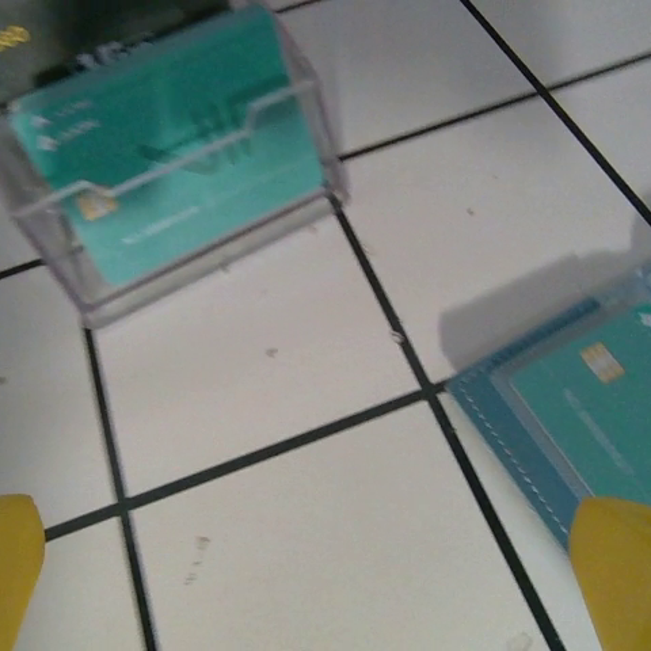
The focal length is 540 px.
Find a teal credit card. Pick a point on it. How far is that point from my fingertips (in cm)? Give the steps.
Where the fingertips would meet: pixel (305, 523), depth ~ 9.4 cm
Teal credit card: pixel (117, 122), depth ~ 16.6 cm
Ahead = object depth - fingertip depth = 16.6 - 9.4 = 7.2 cm
Right of the fingertips ~ -5.7 cm
Down from the fingertips ~ -9.8 cm
Straight-line distance = sqrt(ahead**2 + right**2 + down**2) = sqrt(7.2**2 + (-5.7)**2 + (-9.8)**2) = 13.4 cm
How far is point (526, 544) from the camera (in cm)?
14.6
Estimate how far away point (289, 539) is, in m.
0.152
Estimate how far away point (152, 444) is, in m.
0.168
